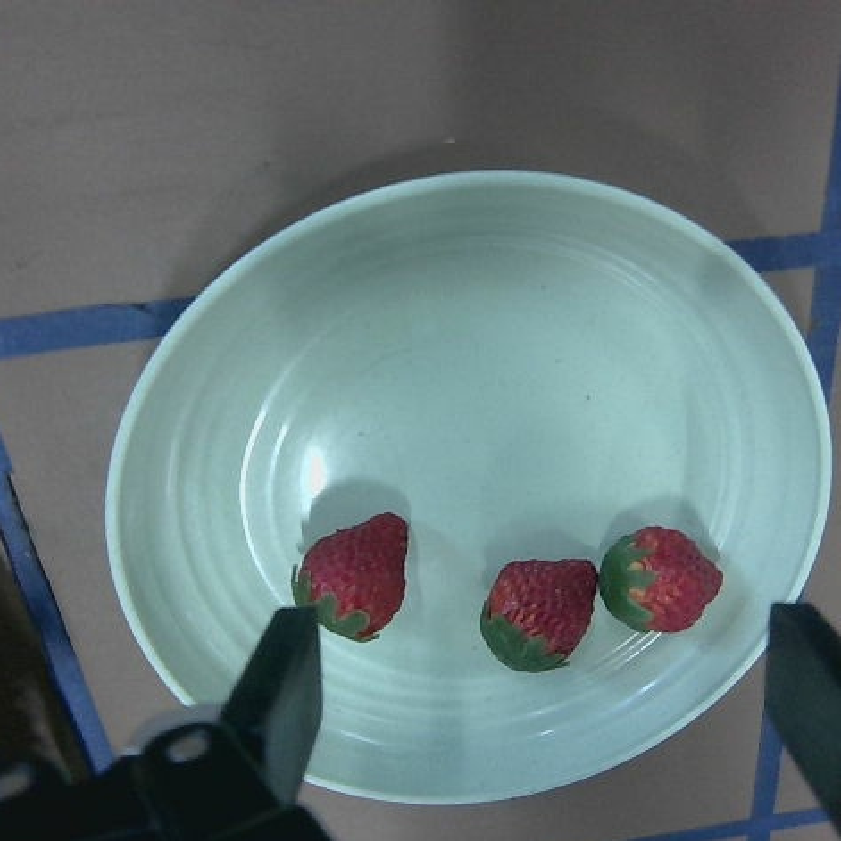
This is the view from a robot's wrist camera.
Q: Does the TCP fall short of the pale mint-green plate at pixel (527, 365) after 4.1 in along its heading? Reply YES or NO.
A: NO.
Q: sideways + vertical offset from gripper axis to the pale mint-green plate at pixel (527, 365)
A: Shift 0.1 in left and 1.6 in up.
